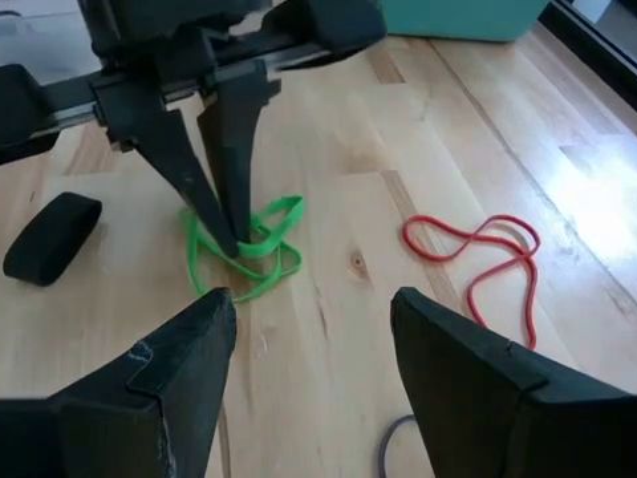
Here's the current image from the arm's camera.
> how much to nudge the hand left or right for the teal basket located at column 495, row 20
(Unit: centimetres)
Right 17.8 cm.
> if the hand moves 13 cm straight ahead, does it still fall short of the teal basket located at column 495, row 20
Yes.
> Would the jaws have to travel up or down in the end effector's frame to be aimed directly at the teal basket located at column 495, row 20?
Up.
